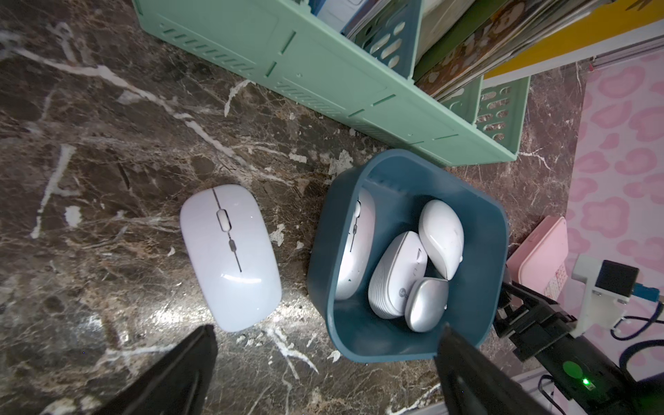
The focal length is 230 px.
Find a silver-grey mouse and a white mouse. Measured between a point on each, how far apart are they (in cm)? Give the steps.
Silver-grey mouse: pixel (427, 297), depth ≈ 24.6 cm
White mouse: pixel (224, 231), depth ≈ 16.9 cm
Difference in the image plane ≈ 19.6 cm
Depth difference = 24.6 - 16.9 = 7.7 cm
Distance = sqrt(difference in the image plane^2 + depth difference^2) = sqrt(19.6^2 + 7.7^2) = 21.1 cm
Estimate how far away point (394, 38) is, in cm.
17.6
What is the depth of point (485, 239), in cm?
29.5
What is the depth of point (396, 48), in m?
0.174
